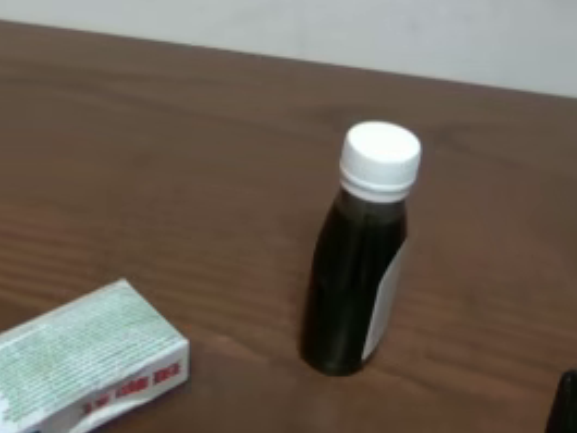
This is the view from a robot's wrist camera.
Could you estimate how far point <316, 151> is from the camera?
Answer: Approximately 49.3 cm.
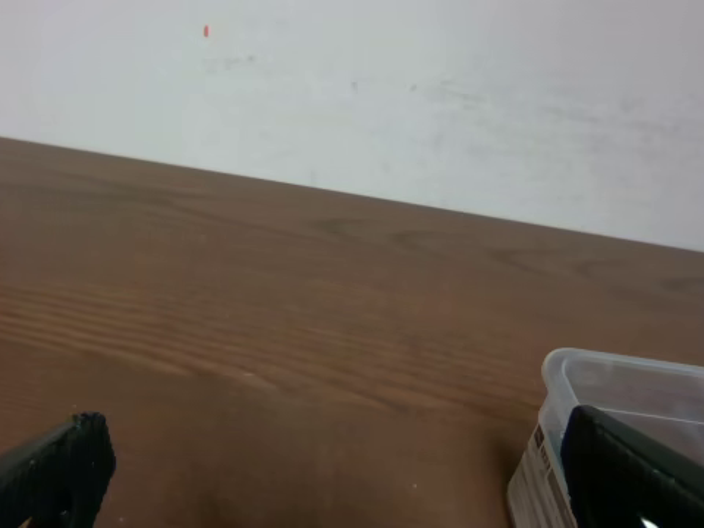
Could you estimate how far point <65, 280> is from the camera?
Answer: Approximately 37.9 cm.
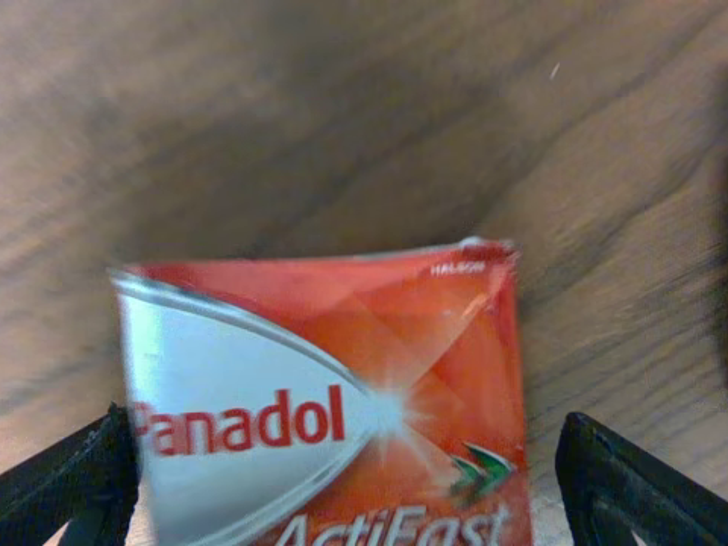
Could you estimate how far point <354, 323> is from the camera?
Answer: Approximately 8.1 cm.
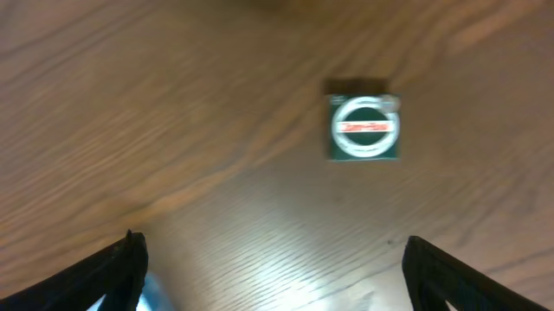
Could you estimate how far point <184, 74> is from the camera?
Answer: Approximately 29.0 cm.
